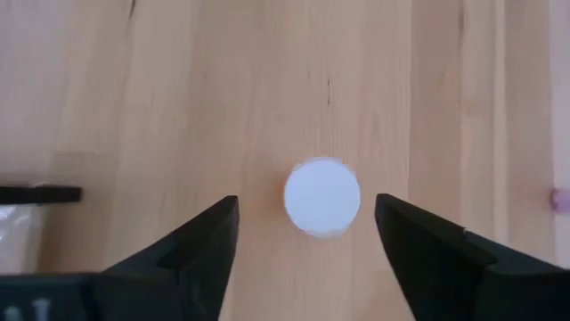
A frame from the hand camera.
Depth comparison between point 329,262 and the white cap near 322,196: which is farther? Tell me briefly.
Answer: That would be point 329,262.
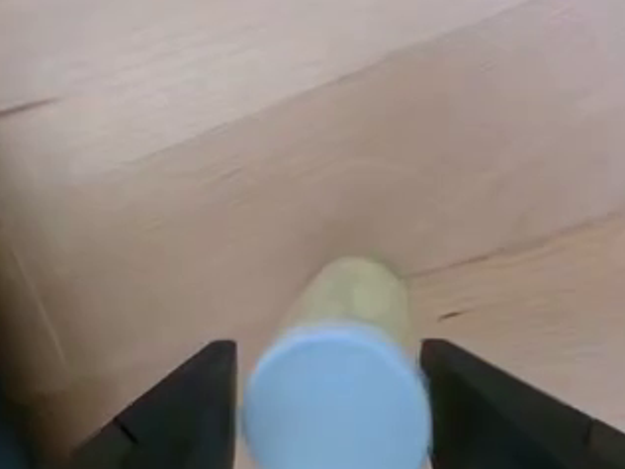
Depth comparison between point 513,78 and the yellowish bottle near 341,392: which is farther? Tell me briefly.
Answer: That would be point 513,78.
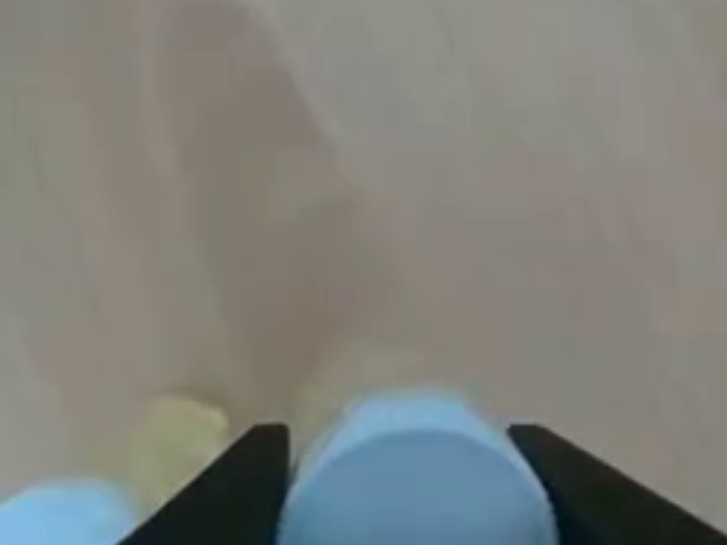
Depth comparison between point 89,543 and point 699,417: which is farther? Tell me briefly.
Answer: That would be point 699,417.
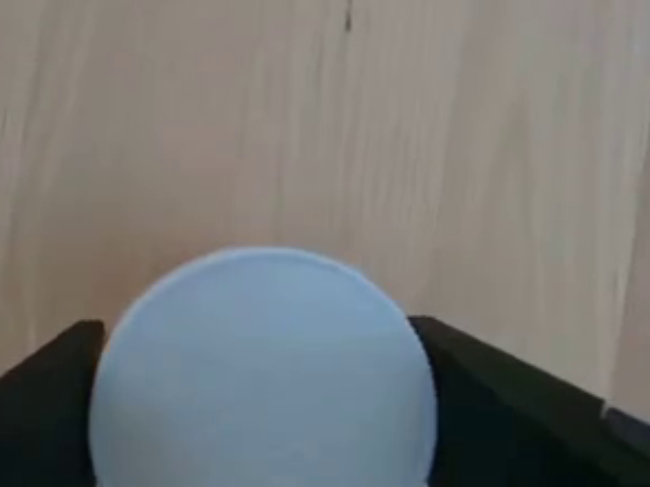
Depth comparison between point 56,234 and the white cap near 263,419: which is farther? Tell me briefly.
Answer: That would be point 56,234.
